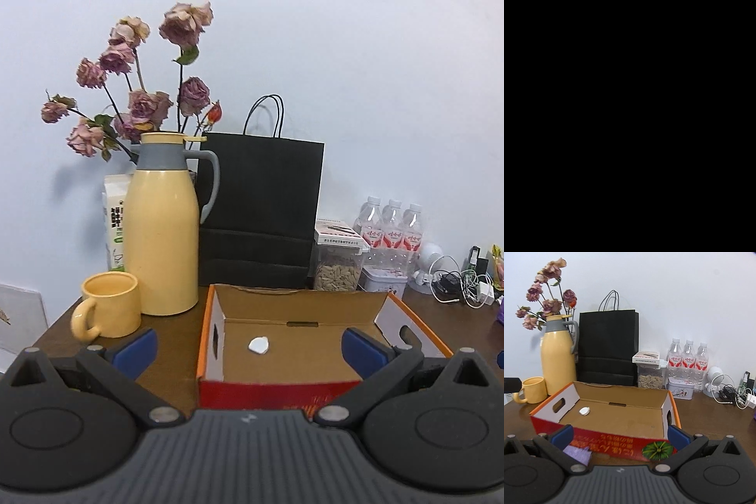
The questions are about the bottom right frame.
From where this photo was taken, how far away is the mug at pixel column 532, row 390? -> The range from the camera to the mug at pixel column 532, row 390 is 43.0 centimeters.
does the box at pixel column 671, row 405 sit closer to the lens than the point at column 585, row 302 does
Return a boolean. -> True
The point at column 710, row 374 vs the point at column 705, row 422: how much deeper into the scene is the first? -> The front-to-back separation from the point at column 705, row 422 back to the point at column 710, row 374 is 17.6 centimeters.
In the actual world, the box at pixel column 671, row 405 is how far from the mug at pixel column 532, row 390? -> A string stretched from the box at pixel column 671, row 405 to the mug at pixel column 532, row 390 would measure 46.0 centimeters.
